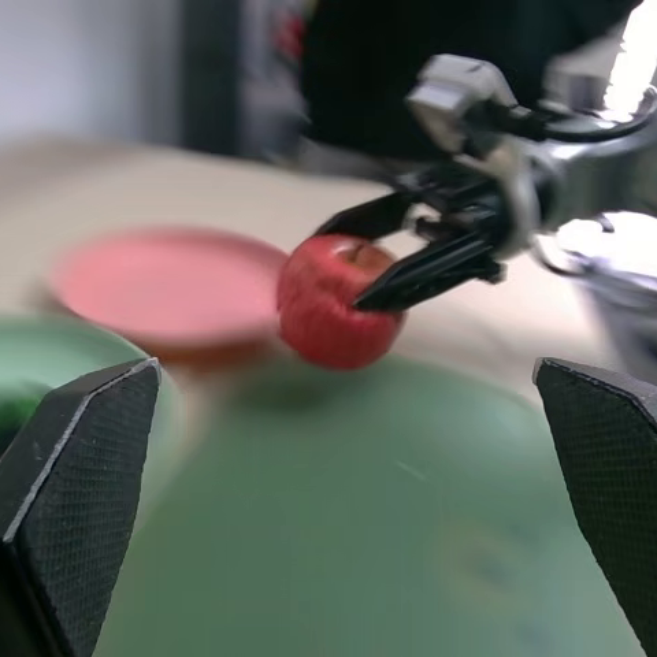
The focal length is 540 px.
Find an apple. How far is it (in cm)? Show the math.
Location: (330, 267)
Edge pixels: (340, 236), (340, 368)
Span in pixels = 368 - 236 = 132 px
True span ≈ 7.5 cm
Distance = focal length · true span / span in pixels = 540 · 7.5 / 132 = 30.7 cm
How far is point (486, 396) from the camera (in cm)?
34.9
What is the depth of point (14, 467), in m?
0.063
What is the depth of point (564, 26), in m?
0.852
